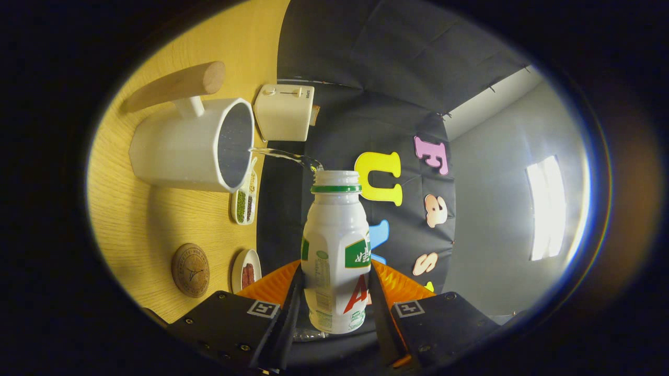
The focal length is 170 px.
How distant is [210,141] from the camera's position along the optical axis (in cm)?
7.2

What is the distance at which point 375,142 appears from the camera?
3.381 feet

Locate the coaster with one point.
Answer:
(191, 270)

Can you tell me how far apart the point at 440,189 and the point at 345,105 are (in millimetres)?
991

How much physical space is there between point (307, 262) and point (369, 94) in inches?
58.01

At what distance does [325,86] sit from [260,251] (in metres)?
1.32

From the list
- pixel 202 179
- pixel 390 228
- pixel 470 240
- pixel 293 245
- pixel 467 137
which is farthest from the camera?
pixel 467 137

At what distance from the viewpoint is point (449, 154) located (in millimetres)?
1302

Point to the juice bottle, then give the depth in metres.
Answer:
(335, 250), 0.105 metres

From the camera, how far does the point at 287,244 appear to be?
0.74 m

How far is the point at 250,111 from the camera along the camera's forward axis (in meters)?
0.12

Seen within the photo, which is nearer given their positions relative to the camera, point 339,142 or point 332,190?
point 332,190

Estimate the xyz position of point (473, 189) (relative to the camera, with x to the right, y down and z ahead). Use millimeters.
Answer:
(1879, -78, 1858)

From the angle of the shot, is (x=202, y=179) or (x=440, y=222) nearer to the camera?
(x=202, y=179)

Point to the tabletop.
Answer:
(157,220)

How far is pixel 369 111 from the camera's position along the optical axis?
1098mm

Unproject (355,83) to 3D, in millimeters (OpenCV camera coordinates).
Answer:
(134, -1007, 1082)

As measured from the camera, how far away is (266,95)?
15.84 inches

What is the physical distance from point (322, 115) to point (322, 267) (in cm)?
106.1

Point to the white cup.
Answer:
(183, 148)

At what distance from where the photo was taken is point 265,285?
0.09 meters
